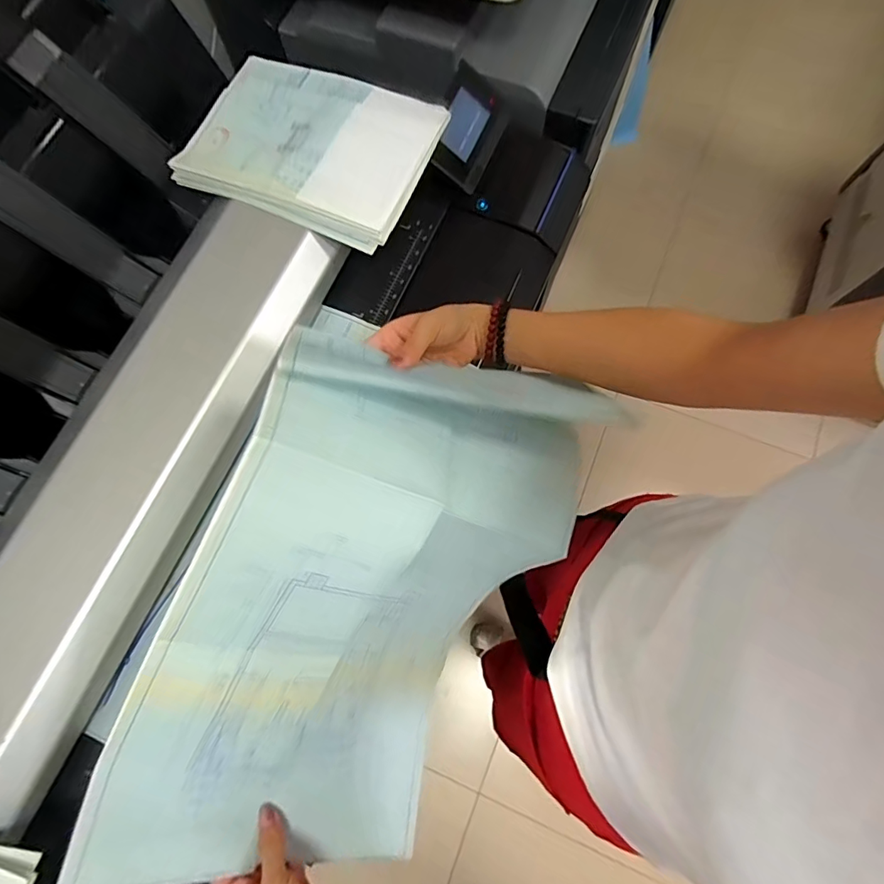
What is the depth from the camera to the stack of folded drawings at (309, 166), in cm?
63.0
